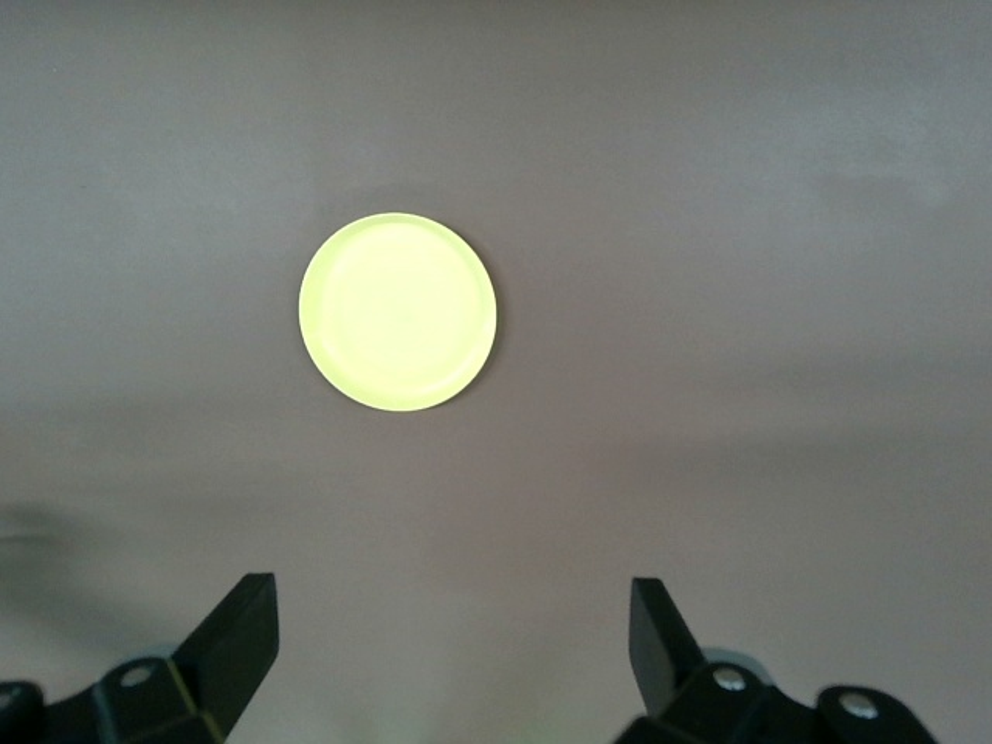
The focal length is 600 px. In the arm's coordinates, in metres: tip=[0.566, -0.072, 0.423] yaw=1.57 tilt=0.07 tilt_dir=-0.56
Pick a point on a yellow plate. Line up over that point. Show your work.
Yellow plate: at (397, 298)
Going straight down, the gripper lands at: (500, 359)
Offset right in the picture ≈ -0.097 m
Offset up in the picture ≈ 0.060 m
Picture right, in the arm's axes = (cos(yaw), sin(yaw)) = (cos(1.57), sin(1.57)) = (0.001, 1.000)
Picture up, in the arm's axes = (-sin(yaw), cos(yaw)) = (-1.000, 0.001)
Move = offset right * picture right + offset up * picture up = -0.097 * (0.001, 1.000) + 0.060 * (-1.000, 0.001) = (-0.060, -0.097) m
New position = tip + move = (0.566, -0.072) + (-0.060, -0.097) = (0.506, -0.169) m
Length of the move = sqrt((-0.060)^2 + (-0.097)^2) = 0.114 m
Lined up to begin with (within 0.02 m)? 0.114 >= 0.02, so no
